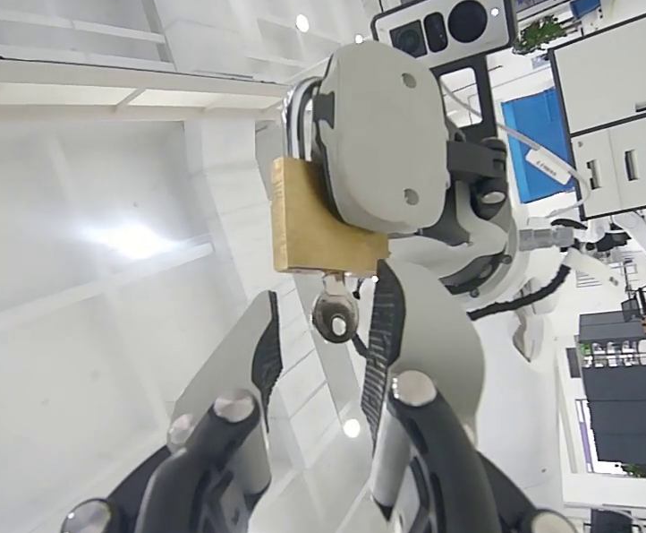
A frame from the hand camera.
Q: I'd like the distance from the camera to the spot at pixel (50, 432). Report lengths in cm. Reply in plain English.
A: The spot at pixel (50, 432) sits 250.9cm from the camera.
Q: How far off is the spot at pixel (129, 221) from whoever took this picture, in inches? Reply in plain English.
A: From the lens, the spot at pixel (129, 221) is about 127.3in away.
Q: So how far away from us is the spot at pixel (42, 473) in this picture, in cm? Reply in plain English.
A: From where the picture was taken, the spot at pixel (42, 473) is about 242.9cm away.
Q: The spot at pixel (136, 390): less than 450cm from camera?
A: yes
